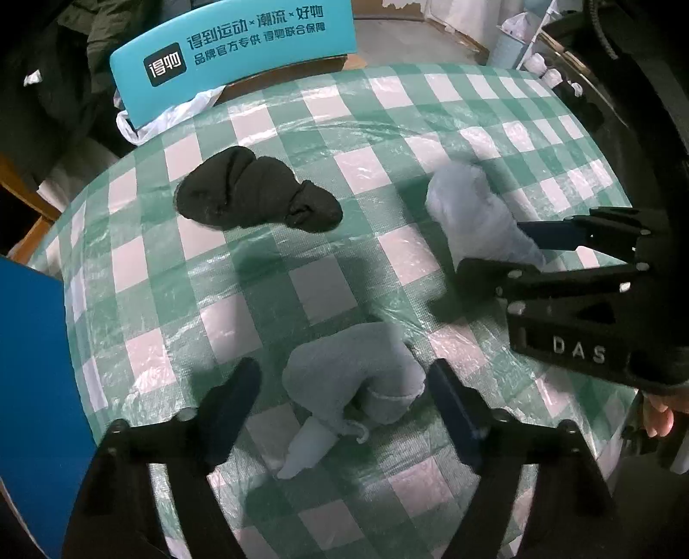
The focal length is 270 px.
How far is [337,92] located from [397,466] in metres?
0.274

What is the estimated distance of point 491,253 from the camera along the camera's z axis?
0.123 meters

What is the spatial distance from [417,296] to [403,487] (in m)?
0.121

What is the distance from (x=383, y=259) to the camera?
0.162 m

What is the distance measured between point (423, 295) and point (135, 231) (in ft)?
0.674

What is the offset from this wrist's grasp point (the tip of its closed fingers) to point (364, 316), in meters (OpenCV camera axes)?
(0.013, -0.019, 0.023)

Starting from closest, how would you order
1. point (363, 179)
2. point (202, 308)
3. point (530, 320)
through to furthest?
point (530, 320) < point (202, 308) < point (363, 179)

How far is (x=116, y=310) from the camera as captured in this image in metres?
0.129

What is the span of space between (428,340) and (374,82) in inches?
8.45

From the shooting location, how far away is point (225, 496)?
11.2cm

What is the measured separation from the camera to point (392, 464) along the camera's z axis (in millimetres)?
129

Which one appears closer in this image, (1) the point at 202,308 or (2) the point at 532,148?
(1) the point at 202,308

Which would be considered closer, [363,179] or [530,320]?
[530,320]

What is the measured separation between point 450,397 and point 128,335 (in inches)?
7.21

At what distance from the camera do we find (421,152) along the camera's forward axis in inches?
7.09

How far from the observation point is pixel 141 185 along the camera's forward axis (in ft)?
0.491

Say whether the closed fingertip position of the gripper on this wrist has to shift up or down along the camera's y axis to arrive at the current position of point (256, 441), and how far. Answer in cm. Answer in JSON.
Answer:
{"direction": "down", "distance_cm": 5.3}

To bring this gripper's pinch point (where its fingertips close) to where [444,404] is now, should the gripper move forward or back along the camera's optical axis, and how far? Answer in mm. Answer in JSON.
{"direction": "back", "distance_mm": 40}

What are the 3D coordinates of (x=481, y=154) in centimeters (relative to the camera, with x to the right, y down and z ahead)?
(12.1, -11.8, 18.6)

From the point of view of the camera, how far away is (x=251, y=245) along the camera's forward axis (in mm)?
156

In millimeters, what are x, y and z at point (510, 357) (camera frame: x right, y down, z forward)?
(114, 46, 150)

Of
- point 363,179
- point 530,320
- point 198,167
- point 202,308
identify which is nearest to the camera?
point 530,320

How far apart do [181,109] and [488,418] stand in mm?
425

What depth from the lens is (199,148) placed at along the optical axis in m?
0.160

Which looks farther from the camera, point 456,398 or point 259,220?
point 259,220

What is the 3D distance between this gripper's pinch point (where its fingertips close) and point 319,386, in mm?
26

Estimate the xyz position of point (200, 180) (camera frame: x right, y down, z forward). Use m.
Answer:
(-0.078, -0.060, 0.120)
